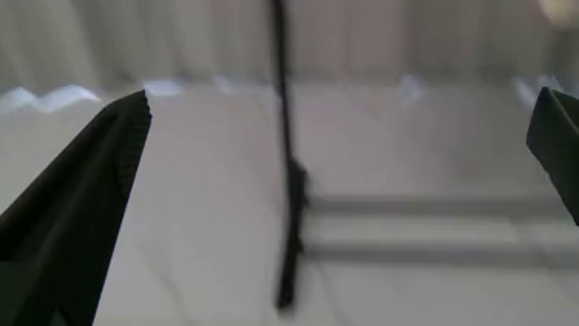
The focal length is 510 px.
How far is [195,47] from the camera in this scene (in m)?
1.56

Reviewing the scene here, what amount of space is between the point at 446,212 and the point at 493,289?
0.20 metres

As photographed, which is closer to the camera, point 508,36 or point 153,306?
point 153,306

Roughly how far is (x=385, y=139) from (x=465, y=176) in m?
0.23

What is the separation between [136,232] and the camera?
3.640 feet

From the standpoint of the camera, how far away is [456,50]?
151.6 centimetres

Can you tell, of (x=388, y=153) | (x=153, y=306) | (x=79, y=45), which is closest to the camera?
(x=153, y=306)

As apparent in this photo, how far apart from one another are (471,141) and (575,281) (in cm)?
43.5

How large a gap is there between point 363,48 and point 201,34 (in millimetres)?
507

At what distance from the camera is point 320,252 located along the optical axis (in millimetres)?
1046

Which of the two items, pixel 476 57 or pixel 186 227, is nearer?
pixel 186 227

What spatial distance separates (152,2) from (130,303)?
89.9cm

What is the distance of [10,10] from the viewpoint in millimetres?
1451

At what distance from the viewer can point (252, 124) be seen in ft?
4.55

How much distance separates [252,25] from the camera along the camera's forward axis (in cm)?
148.8

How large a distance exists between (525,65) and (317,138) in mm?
722

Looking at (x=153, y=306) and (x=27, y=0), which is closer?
(x=153, y=306)

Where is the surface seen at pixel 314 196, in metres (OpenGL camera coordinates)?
(0.058, -0.077, -1.165)

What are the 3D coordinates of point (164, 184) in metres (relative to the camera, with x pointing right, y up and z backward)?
(-0.299, -0.051, -1.220)

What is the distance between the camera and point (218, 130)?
1373 mm

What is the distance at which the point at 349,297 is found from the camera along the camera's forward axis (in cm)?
96.6

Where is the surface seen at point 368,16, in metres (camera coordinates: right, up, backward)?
(0.238, 0.440, -1.469)

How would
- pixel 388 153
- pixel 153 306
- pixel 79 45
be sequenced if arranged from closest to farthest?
pixel 153 306 → pixel 388 153 → pixel 79 45
